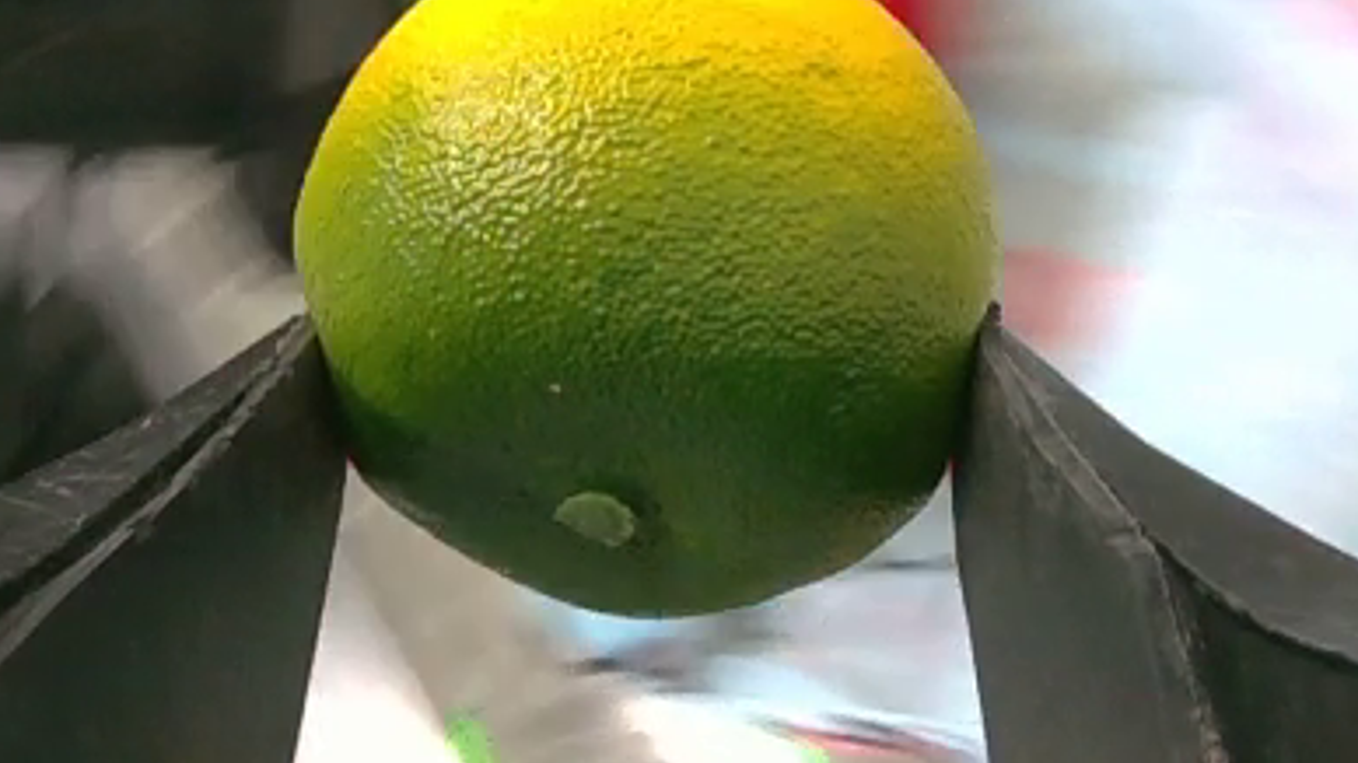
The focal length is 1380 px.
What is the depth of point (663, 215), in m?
0.120
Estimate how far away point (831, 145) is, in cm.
12.5
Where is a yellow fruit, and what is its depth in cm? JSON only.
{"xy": [649, 239], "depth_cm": 11.9}
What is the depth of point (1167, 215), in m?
0.436
